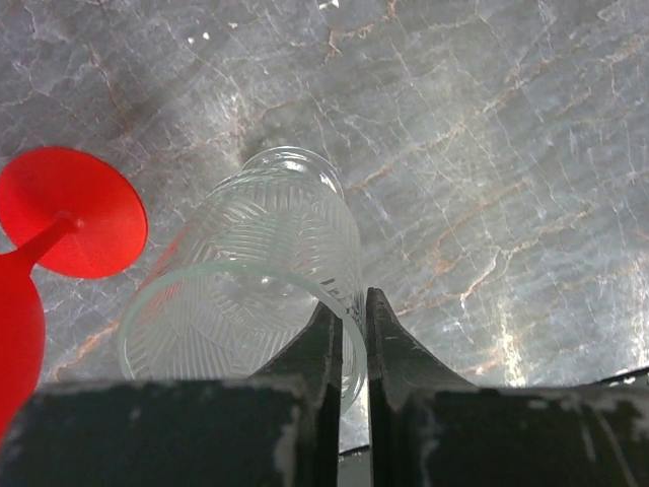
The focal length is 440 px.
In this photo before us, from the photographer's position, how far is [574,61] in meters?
0.206

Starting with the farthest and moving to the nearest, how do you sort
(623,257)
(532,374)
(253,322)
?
(532,374), (623,257), (253,322)

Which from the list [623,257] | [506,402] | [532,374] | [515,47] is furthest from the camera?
[532,374]

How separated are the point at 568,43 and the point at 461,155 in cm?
7.3

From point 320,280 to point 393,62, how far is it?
5.28 inches

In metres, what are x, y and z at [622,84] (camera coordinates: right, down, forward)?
(0.153, -0.082, 0.211)

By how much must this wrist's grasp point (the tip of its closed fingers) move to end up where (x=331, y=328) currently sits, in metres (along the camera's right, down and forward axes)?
(-0.011, 0.002, -0.042)

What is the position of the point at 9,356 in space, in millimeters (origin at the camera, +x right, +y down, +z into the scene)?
(-98, 35, 146)

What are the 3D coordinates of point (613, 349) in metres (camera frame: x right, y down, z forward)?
(0.203, 0.075, 0.289)

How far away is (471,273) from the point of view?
0.857 feet

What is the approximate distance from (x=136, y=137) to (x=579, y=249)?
25.6 cm

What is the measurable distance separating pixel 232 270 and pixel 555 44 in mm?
192

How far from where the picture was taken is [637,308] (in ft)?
0.898

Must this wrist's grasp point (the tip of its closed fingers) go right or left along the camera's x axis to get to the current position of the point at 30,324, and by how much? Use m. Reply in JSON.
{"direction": "left", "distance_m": 0.112}

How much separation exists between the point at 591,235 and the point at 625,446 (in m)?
0.262

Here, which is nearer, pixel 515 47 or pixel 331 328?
pixel 331 328

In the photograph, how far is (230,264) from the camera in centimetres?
11.7

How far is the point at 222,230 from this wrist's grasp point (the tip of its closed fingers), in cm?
5.1

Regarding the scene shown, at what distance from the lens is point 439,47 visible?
20.5 cm

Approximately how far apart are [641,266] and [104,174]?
31.7 centimetres

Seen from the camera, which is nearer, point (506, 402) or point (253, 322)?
point (506, 402)

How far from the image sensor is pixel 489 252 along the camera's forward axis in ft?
0.835

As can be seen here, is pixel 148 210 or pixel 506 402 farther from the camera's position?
pixel 148 210

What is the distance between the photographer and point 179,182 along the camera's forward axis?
237 millimetres

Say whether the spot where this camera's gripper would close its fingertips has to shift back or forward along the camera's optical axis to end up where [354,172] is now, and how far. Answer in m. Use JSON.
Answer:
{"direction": "forward", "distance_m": 0.085}

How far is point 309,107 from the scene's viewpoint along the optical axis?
21.9cm

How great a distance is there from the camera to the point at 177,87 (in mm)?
215
